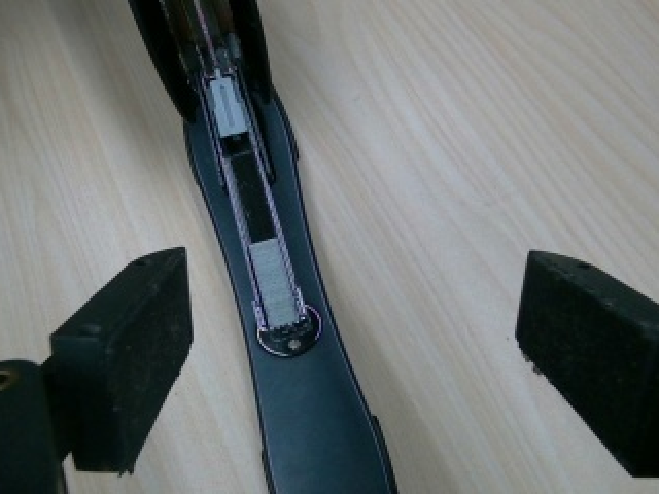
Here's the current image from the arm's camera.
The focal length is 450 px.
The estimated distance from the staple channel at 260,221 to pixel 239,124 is 4.6 cm.
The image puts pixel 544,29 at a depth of 25.6 cm.
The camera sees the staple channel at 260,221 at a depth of 17.8 cm.
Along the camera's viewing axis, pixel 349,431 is 18.0 cm out.
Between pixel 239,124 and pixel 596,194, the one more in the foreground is pixel 239,124.
